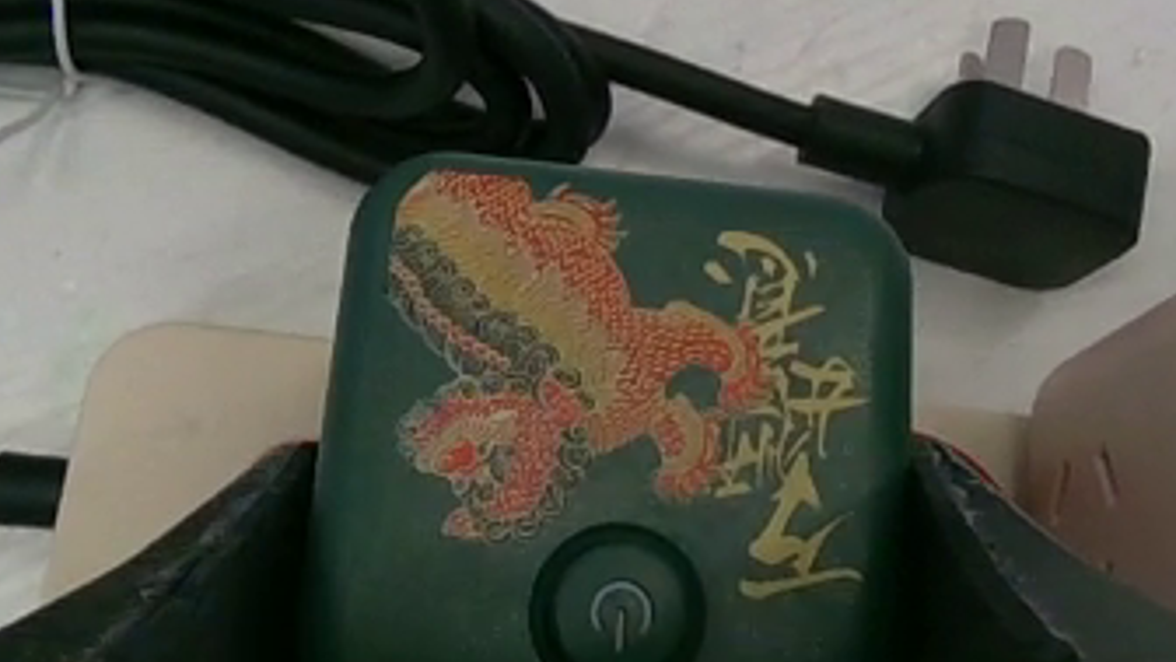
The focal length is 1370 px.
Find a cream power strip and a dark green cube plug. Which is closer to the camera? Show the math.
Cream power strip: pixel (187, 404), depth: about 19.3 cm
Dark green cube plug: pixel (607, 537), depth: about 12.0 cm
Depths: 12.0 < 19.3
Closer to the camera: dark green cube plug
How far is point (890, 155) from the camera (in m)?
0.21
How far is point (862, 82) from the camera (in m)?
0.24
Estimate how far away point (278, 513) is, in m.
0.13
